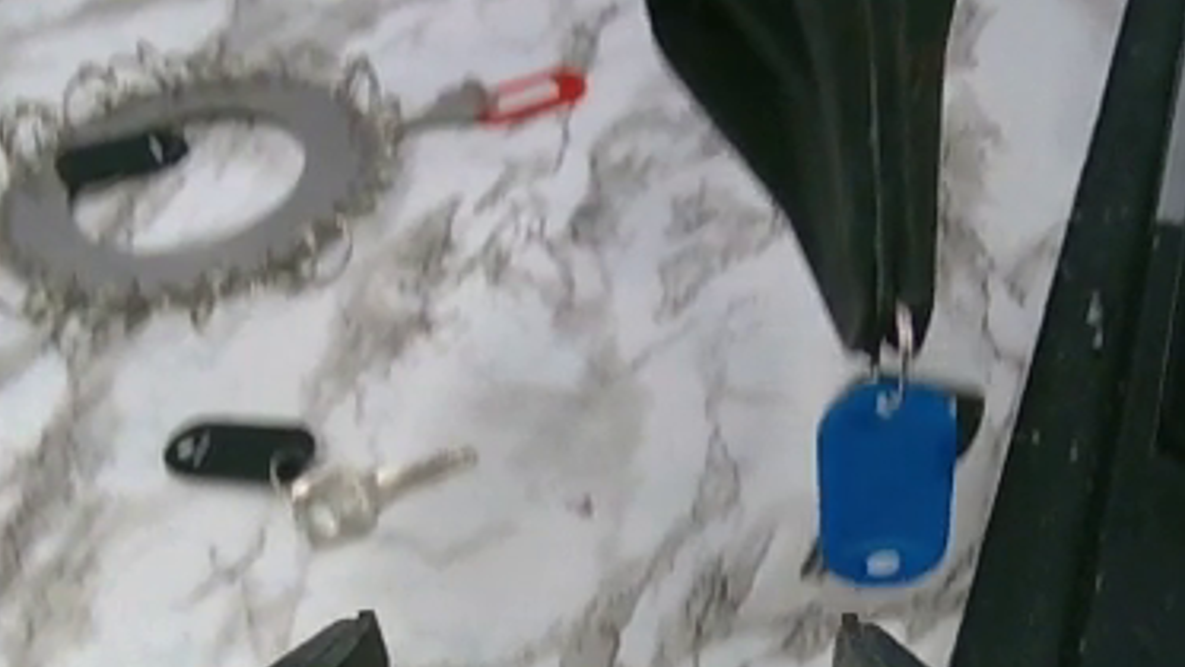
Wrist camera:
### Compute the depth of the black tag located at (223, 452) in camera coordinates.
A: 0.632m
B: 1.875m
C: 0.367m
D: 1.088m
C

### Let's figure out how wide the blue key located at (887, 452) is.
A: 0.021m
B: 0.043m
A

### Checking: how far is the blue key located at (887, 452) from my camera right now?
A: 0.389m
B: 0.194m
B

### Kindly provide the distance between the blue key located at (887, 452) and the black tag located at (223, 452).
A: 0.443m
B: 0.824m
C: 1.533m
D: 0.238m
D

